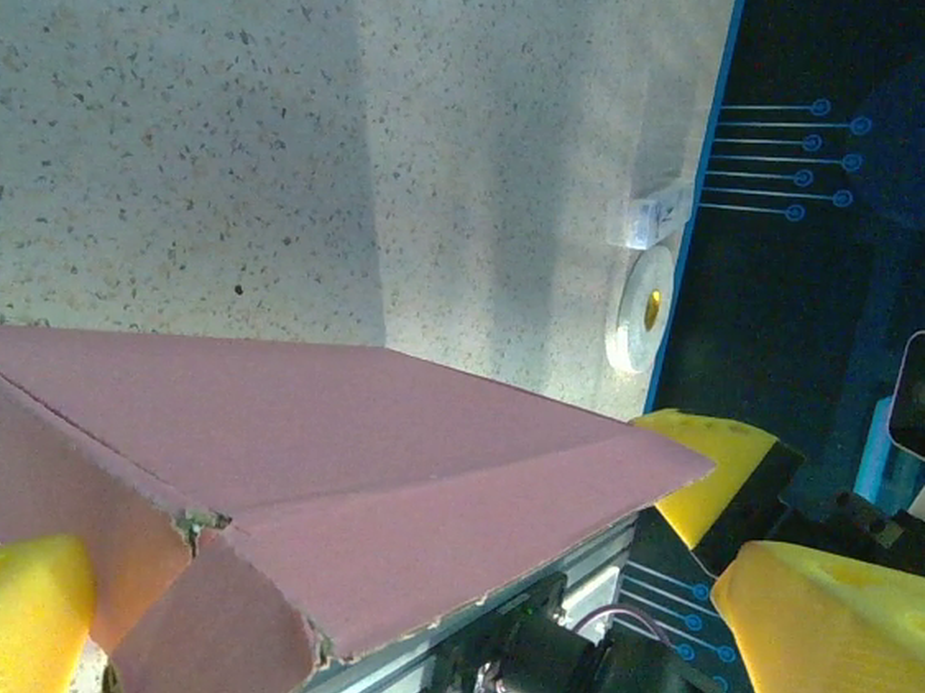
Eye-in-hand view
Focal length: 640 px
Along the gripper's pointing direction, the box seen at (317, 454) lies ahead of the fingertips by 0.030 m.
Aligning the TCP with the box seen at (317, 454) requires a shift to the left.
